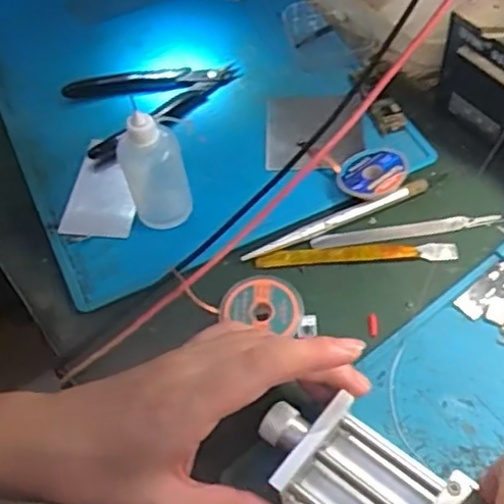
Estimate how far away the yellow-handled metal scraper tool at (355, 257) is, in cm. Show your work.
Edge pixels: (256, 258), (457, 251)
Real span across the line of sight ≈ 12.3 cm
Span in the image = √((457 - 256)² + (258 - 251)²) = 201 px
Focal length ≈ 680 px
Depth = focal length × real span / span in the image = 680 × 12.3 / 201 = 41.6 cm
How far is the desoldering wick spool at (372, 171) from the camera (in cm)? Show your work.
Edge pixels: (339, 189), (406, 158)
Real span across the line of sight ≈ 4.7 cm
Span in the image = √((406 - 339)² + (189 - 158)²) = 74 px
Depth = focal length × real span / span in the image = 680 × 4.7 / 74 = 43.2 cm
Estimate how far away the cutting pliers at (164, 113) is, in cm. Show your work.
Edge pixels: (61, 93), (239, 73)
Real span across the line of sight ≈ 12.8 cm
Span in the image = √((239 - 61)² + (93 - 73)²) = 179 px
Depth = focal length × real span / span in the image = 680 × 12.8 / 179 = 48.6 cm
